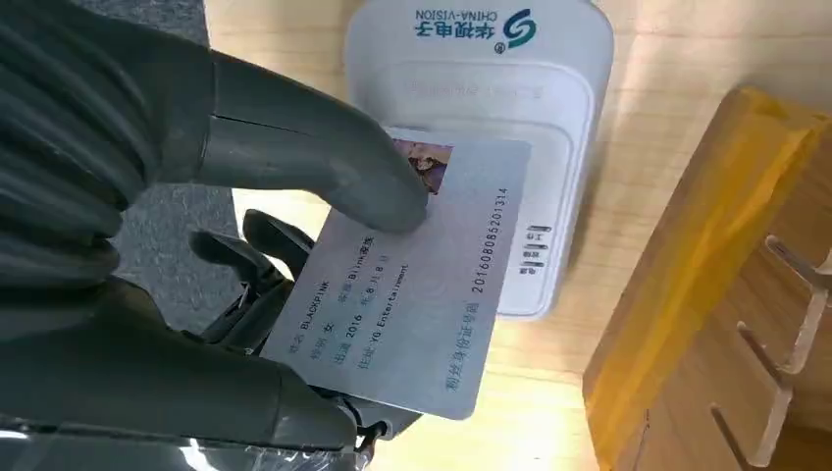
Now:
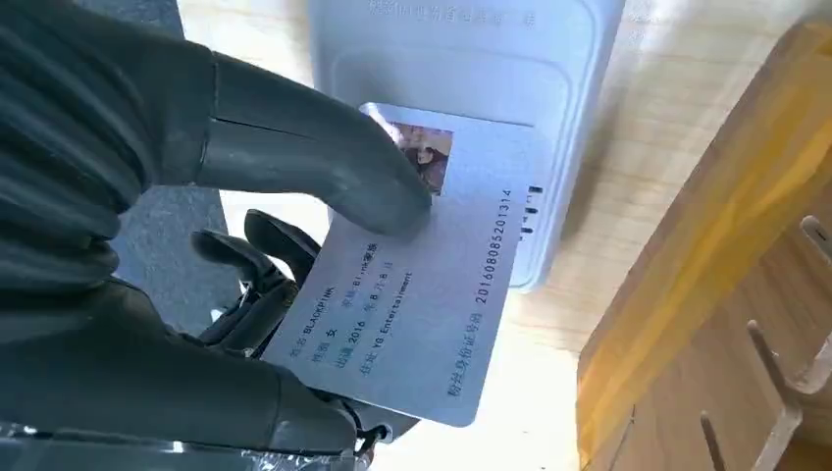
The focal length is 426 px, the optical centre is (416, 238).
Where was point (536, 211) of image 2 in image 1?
[546, 247]
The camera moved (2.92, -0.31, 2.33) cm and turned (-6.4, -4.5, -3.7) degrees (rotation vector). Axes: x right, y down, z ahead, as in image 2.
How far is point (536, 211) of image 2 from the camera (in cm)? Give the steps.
In image 1: (546, 247)
Lens distortion: small
Without the rotation = (546, 247) rotated by (6.4, 4.5, 3.7) degrees = (585, 209)
Disparity in x = 585 - 536 = 49 px
Pixels from centre = 585 - 416 = 169 px
Depth = (focal length * move right - pixels from centre * move ahead) / disparity = (426 * 2.92 - 169 * 2.33) / 49 = (1243.92 - 393.77) / 49 = 850.15 / 49 = 17.3 cm
